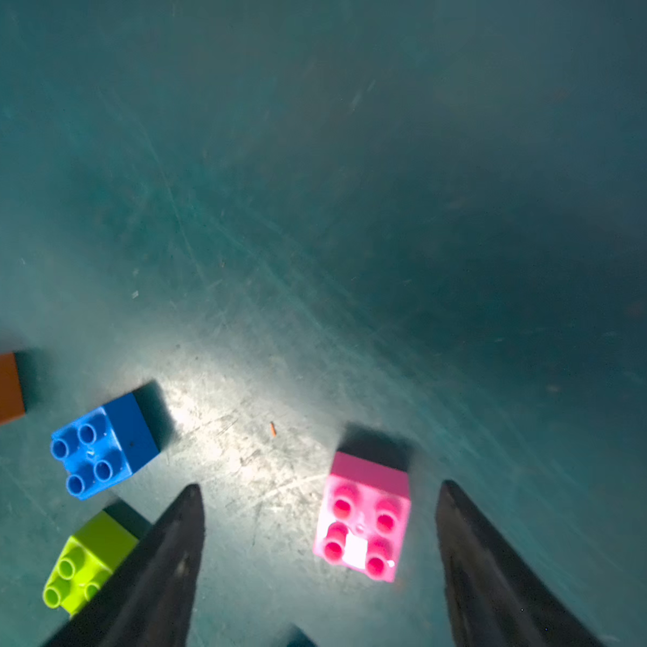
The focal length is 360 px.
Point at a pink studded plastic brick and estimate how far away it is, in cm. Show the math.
Pixel: (364, 513)
Edge pixels: (321, 507), (406, 526)
Size in pixels = sqrt((406 - 321)^2 + (526 - 507)^2) = 87 px
True size: about 3.1 cm
Depth = focal length * true size / size in pixels = 360 * 3.1 / 87 = 12.8 cm
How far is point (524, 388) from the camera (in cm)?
14.3
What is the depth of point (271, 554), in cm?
16.8
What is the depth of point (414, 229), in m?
0.148
